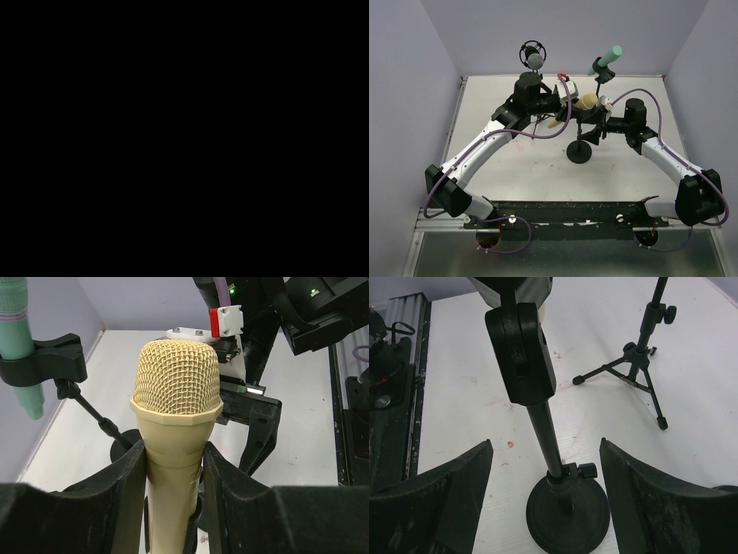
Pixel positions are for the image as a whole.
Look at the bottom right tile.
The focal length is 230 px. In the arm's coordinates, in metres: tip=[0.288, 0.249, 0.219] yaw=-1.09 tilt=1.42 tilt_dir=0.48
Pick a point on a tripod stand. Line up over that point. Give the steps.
Tripod stand: pixel (635, 363)
Going straight down, the gripper lands at: (559, 504)
Offset right in the picture: about 0.129 m
Offset up in the picture: about 0.197 m
Picture right, in the arm's axes = (cos(yaw), sin(yaw)) = (cos(-1.09), sin(-1.09)) = (0.462, -0.887)
Picture up, in the arm's axes = (-sin(yaw), cos(yaw)) = (0.887, 0.462)
Move = offset right * picture right + offset up * picture up = 0.129 * (0.462, -0.887) + 0.197 * (0.887, 0.462) = (0.234, -0.023) m
Target = tip + move = (0.288, 0.249) + (0.234, -0.023) = (0.522, 0.226) m
Length of the move = sqrt(0.234^2 + (-0.023)^2) = 0.235 m
Lined up before moving (within 0.02 m)? 0.235 >= 0.02, so no
